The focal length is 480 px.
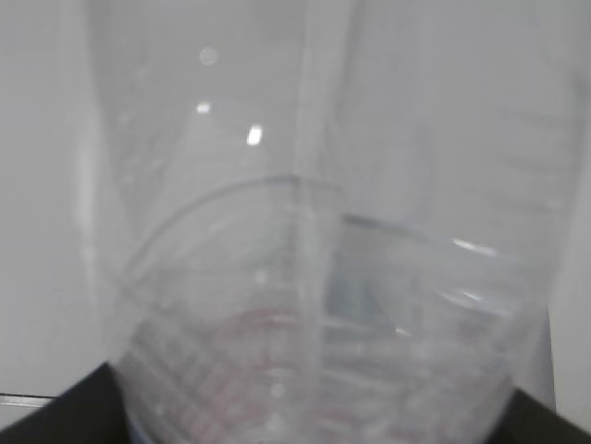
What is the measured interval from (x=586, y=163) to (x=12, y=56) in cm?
35.6

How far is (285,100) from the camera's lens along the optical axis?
0.297m

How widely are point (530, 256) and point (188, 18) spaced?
26.9cm

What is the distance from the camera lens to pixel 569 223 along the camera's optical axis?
1.025 feet

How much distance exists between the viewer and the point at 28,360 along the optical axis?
0.921 feet

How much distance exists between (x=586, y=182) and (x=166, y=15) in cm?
27.7

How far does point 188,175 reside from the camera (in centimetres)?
29.1

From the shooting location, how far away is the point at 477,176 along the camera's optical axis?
319 mm

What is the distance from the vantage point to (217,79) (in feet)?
0.966

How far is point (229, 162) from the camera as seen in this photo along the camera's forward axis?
0.960 ft

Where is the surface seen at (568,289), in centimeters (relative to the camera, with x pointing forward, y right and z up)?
(31.3, 17.5, -4.3)

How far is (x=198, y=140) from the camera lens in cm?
29.3

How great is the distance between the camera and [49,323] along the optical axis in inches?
11.00

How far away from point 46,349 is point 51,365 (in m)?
0.010

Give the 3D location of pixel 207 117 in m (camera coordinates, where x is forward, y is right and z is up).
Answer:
(0.294, -0.055, 0.065)

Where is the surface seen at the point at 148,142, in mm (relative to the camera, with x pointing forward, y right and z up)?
(290, -90, 49)

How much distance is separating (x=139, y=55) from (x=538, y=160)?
263 mm

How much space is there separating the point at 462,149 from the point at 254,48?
0.151 m
